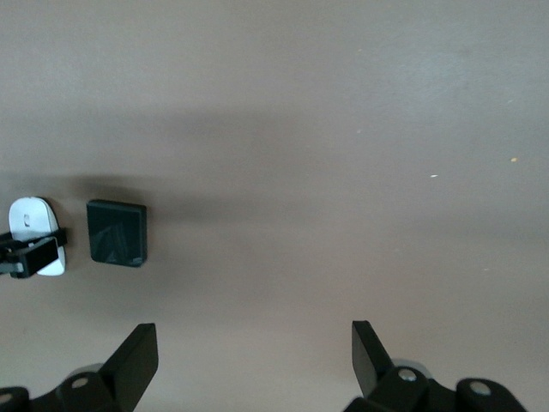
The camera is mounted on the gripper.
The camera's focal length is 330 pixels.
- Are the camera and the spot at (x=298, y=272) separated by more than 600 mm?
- no
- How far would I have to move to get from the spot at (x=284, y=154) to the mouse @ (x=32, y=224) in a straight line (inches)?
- about 13.2 in
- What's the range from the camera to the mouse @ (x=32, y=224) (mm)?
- about 423 mm
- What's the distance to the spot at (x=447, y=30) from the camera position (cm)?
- about 32.3 cm
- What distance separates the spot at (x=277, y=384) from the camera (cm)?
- about 48.8 cm
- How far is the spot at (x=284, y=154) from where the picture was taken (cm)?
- about 37.9 cm
